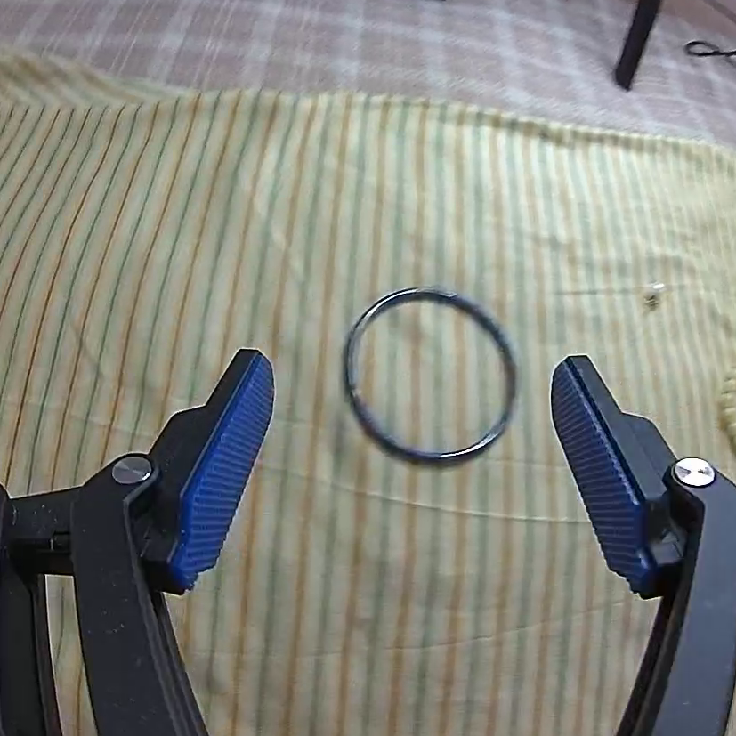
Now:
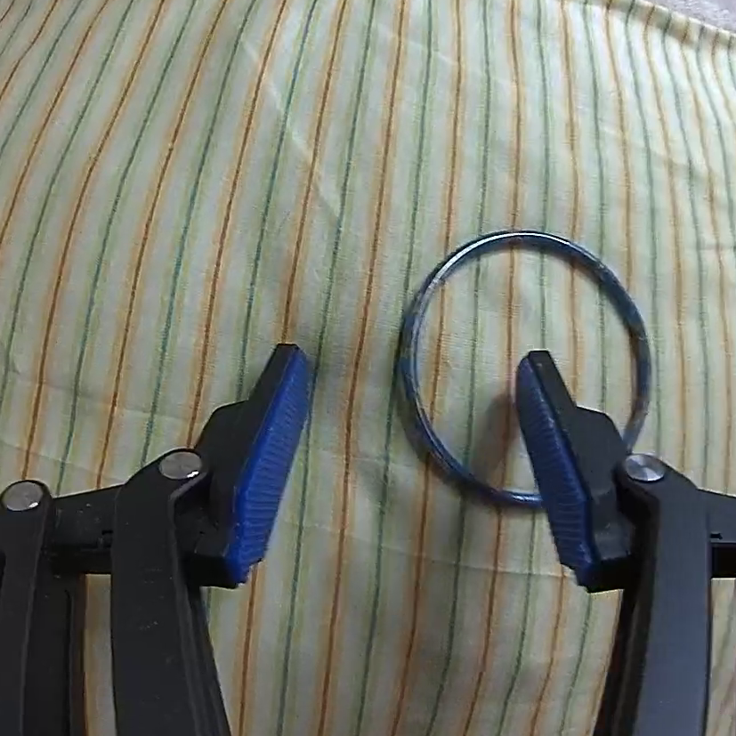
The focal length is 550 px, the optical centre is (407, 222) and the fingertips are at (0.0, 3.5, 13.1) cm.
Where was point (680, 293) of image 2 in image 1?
[543, 325]
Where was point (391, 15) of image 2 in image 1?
[335, 149]
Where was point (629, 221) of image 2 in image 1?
[503, 278]
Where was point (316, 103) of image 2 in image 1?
[288, 212]
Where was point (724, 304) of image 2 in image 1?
[582, 332]
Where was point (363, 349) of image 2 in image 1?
[323, 359]
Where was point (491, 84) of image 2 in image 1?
[403, 194]
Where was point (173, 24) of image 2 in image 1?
[193, 160]
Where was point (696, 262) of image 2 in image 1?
[557, 304]
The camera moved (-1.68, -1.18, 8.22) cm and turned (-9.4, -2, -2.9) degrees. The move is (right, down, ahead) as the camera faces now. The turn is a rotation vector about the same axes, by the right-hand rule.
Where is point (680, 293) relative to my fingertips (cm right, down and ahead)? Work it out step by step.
Match in image 1: (543, 325)
Lens distortion: too large to triangulate
Estimated depth ≈ 14.9 cm
Right of the camera ≈ 8.1 cm
Down from the camera ≈ 2.1 cm
Offset = (right, down, depth) - fingertips = (8.1, 2.1, 14.9) - (0.0, 3.5, 13.1) = (8.1, -1.4, 1.8) cm
Would closing now pinch that exact spot? no
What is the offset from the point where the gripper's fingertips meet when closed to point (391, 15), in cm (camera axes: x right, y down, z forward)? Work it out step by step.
Match in image 1: (335, 149)
Lens distortion: too large to triangulate
Estimated depth ≈ 15.9 cm
Right of the camera ≈ -0.5 cm
Down from the camera ≈ -6.3 cm
Offset = (right, down, depth) - fingertips = (-0.5, -6.3, 15.9) - (0.0, 3.5, 13.1) = (-0.5, -9.8, 2.8) cm
Would closing now pinch that exact spot? no
